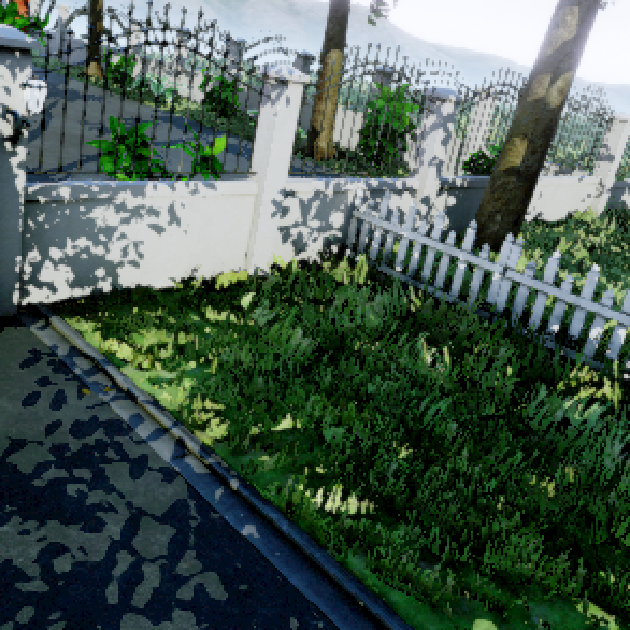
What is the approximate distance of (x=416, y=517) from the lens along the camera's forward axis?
4956mm

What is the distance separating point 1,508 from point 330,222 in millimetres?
6228

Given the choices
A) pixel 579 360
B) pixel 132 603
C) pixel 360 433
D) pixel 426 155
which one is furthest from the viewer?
pixel 426 155

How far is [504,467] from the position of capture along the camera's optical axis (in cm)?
553

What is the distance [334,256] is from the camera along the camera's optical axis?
9.73 m

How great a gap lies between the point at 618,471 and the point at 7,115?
5858mm

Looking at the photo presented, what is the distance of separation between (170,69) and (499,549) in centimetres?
2463

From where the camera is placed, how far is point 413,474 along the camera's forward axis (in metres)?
5.15

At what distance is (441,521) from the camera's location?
4942mm

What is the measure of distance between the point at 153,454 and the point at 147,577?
1190mm

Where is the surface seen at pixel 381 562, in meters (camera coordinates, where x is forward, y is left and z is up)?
(4.33, -0.39, -1.48)

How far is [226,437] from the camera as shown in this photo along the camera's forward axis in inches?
211

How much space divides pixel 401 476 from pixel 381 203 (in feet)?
15.8

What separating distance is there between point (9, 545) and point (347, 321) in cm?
421

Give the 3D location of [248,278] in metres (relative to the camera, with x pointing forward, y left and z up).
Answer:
(8.27, 0.83, 0.47)

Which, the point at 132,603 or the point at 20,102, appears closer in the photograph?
the point at 132,603

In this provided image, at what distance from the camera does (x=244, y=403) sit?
584 cm

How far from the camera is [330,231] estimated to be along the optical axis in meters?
9.53

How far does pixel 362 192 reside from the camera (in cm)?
942

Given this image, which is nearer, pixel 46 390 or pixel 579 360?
pixel 46 390

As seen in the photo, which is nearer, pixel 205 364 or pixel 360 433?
pixel 360 433

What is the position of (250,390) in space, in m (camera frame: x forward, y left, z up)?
(6.04, 0.58, -0.64)

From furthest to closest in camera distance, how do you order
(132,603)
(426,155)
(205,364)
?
(426,155)
(205,364)
(132,603)
